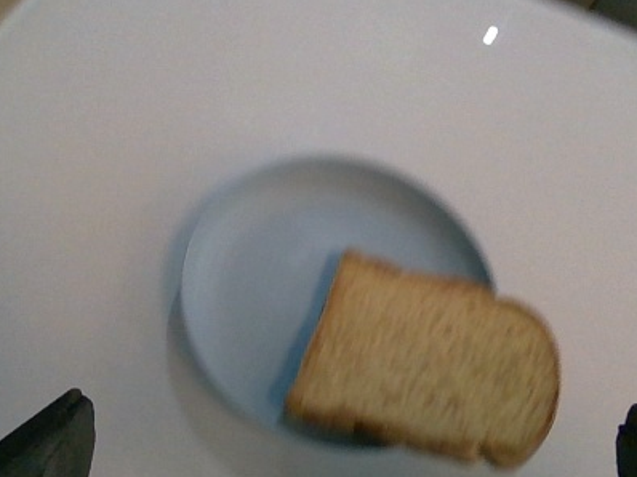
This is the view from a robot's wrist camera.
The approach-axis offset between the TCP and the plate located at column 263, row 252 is 293 mm.
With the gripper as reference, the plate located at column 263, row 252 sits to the left.
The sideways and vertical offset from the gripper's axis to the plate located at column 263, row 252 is 29 mm to the left and 120 mm down.
